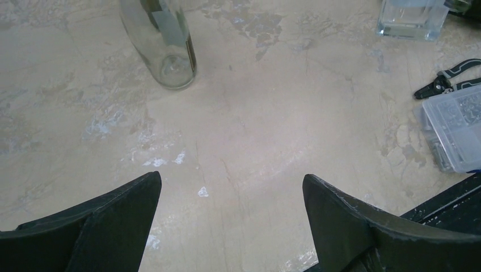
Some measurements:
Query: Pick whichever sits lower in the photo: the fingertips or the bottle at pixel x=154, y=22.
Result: The fingertips are lower in the photo.
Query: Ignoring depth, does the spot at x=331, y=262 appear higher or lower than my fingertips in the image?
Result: The spot at x=331, y=262 is lower in the image.
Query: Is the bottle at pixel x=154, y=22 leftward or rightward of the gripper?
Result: That's left.
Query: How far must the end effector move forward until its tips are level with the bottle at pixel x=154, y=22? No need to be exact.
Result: 22 centimeters in the pointing direction.
